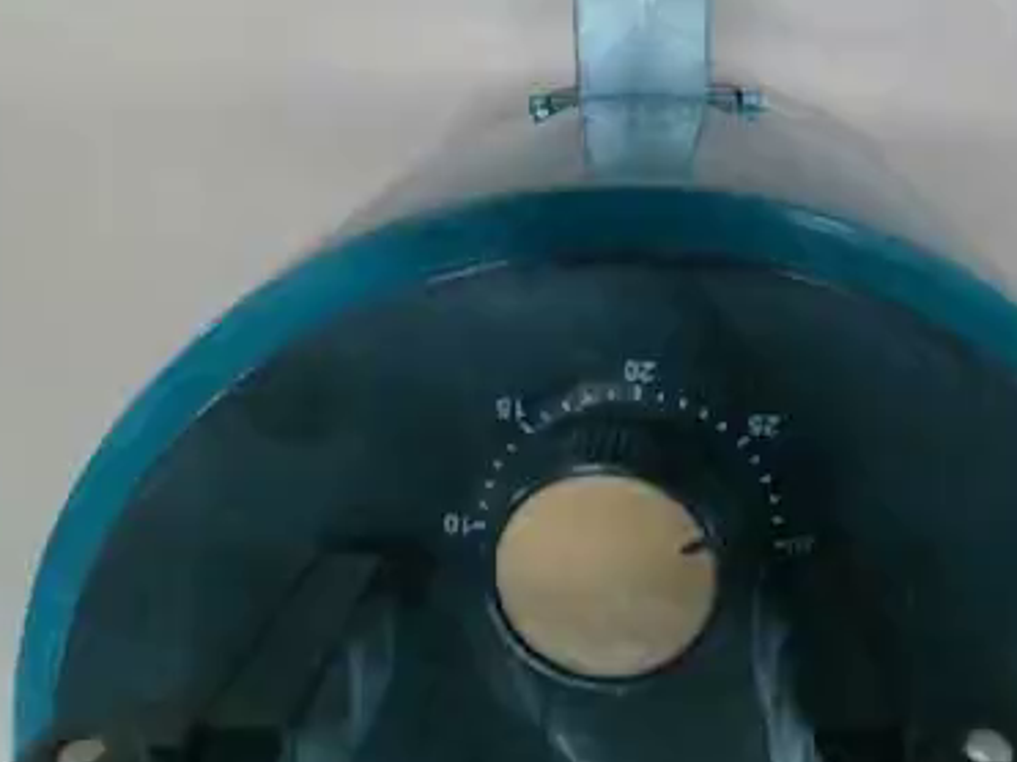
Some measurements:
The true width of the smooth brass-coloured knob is 3.0 centimeters.
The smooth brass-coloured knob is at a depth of 14.4 centimeters.
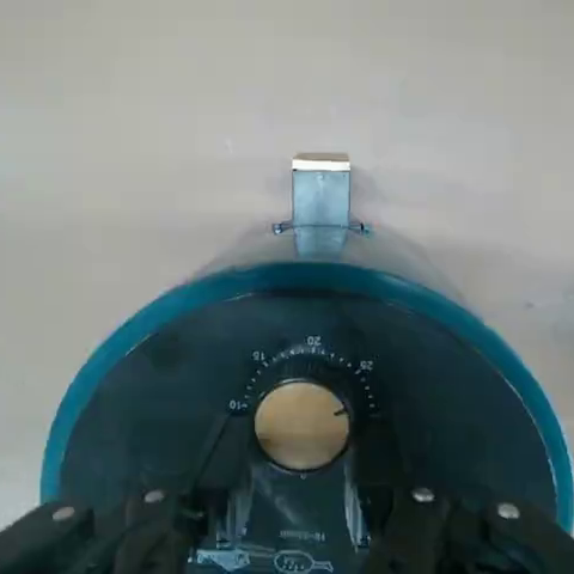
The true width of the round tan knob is 3.0 centimeters.
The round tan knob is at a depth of 14.8 centimeters.
